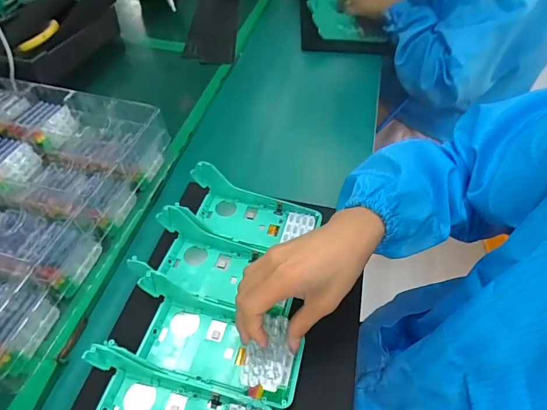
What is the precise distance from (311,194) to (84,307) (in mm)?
809

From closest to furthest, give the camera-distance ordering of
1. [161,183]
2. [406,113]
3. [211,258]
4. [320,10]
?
[211,258], [161,183], [320,10], [406,113]

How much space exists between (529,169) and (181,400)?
0.374 meters

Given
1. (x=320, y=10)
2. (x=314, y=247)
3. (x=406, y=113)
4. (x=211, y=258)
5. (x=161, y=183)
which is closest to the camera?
(x=314, y=247)

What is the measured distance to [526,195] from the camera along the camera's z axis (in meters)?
0.323

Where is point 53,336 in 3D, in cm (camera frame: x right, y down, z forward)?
(-21.6, 12.9, 36.2)

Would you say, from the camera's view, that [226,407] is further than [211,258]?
No

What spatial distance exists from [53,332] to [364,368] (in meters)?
0.359

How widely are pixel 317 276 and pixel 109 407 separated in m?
0.222

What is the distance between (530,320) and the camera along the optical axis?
0.273 meters

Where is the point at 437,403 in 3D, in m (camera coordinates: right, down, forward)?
(0.150, 0.183, 0.339)

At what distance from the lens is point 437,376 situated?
13.33 inches

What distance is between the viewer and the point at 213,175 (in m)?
0.474

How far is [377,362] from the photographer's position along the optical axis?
449mm

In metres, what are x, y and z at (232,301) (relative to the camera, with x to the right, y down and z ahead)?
(-0.044, 0.103, 0.395)

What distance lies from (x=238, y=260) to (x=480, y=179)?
10.81 inches

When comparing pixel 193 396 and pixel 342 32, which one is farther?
pixel 342 32

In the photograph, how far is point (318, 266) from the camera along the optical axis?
1.017 ft

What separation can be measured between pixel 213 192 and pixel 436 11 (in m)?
0.580

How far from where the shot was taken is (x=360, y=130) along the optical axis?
3.292ft

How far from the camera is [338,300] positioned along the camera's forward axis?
0.326m

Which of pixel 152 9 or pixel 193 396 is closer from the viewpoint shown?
pixel 193 396

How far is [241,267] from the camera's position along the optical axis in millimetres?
427
